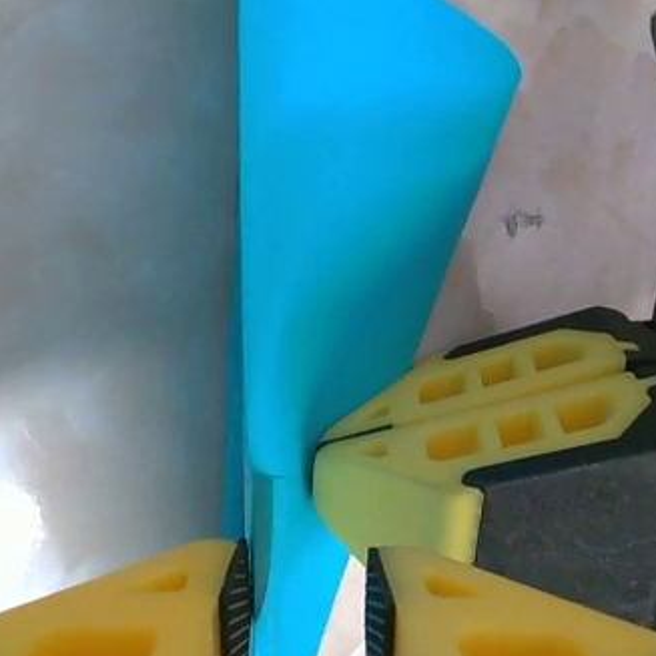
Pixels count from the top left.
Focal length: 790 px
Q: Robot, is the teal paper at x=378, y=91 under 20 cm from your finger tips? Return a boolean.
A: true
